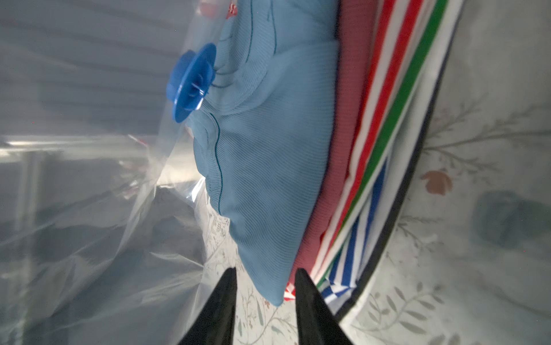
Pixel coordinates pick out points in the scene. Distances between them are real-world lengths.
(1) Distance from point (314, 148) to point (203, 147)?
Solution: about 0.182m
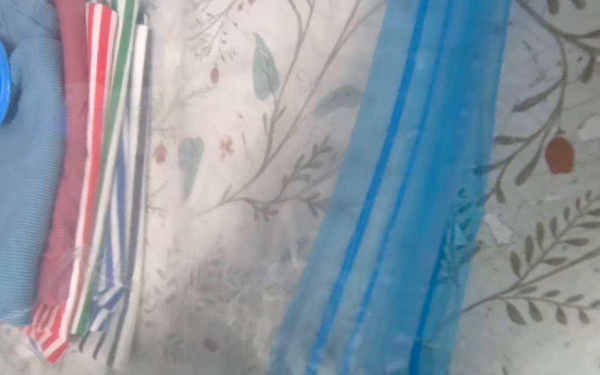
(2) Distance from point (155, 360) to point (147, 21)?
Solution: about 0.183m
